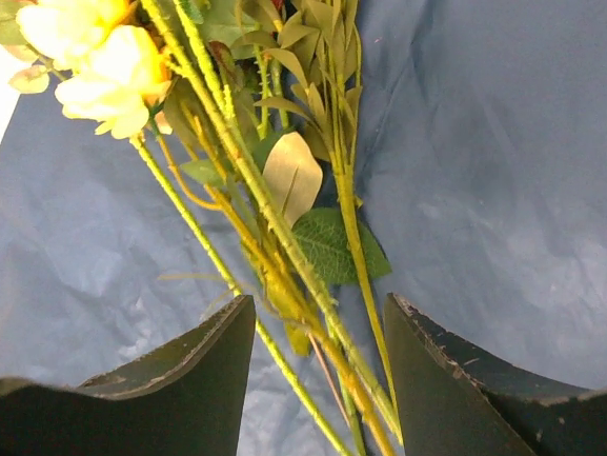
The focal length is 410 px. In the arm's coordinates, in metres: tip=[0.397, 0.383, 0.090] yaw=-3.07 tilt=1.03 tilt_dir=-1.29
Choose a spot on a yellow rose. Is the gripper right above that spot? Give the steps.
Yellow rose: at (123, 76)
Going straight down, the gripper lands at: (361, 300)
Gap right in the picture: about -0.095 m
Gap up in the picture: about 0.105 m
Picture right, in the arm's axes = (cos(yaw), sin(yaw)) = (cos(-3.07), sin(-3.07)) = (-0.997, -0.072)
Picture up, in the arm's axes = (-sin(yaw), cos(yaw)) = (0.072, -0.997)
Move = gap right * picture right + gap up * picture up = -0.095 * (-0.997, -0.072) + 0.105 * (0.072, -0.997) = (0.102, -0.098) m
Target = tip + move = (0.397, 0.383) + (0.102, -0.098) = (0.499, 0.285) m
Length of the move = sqrt(0.102^2 + (-0.098)^2) = 0.141 m
Lined up (within 0.02 m)? 0.141 >= 0.02, so no
